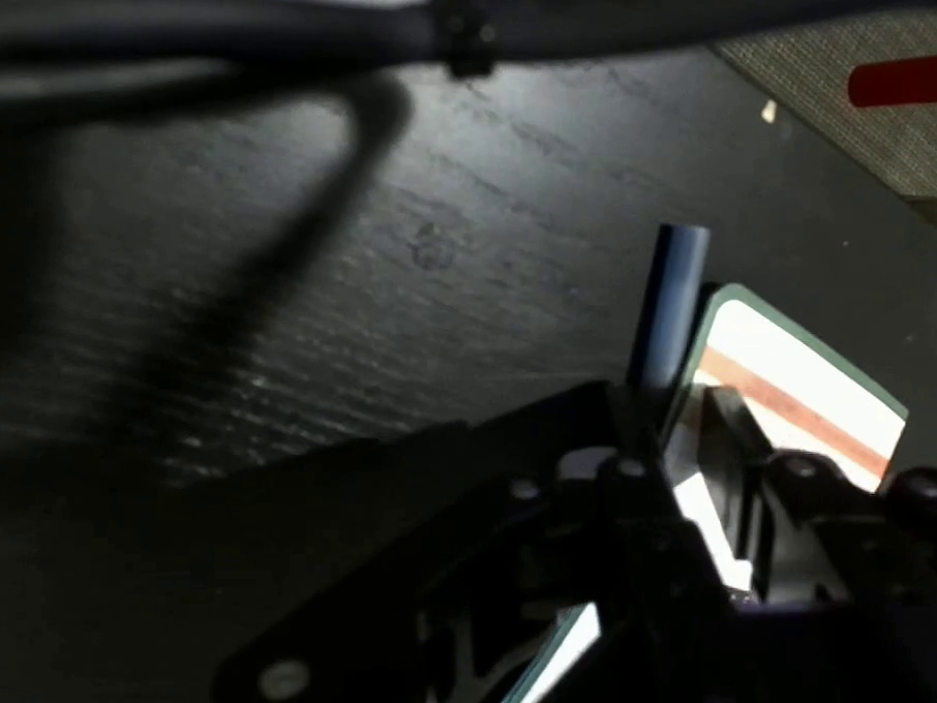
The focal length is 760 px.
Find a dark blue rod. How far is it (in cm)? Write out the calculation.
Pixel: (672, 298)
Edge pixels: (640, 316), (692, 328)
Span in pixels = sqrt((692 - 640)**2 + (328 - 316)**2) = 53 px
Actual span ~ 1.2 cm
Distance from the camera = focal length * actual span / span in pixels = 760 * 1.2 / 53 = 17.2 cm
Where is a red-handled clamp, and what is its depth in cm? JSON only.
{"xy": [930, 80], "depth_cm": 35.1}
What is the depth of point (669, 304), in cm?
16.3
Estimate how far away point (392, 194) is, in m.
0.136
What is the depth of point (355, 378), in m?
0.143
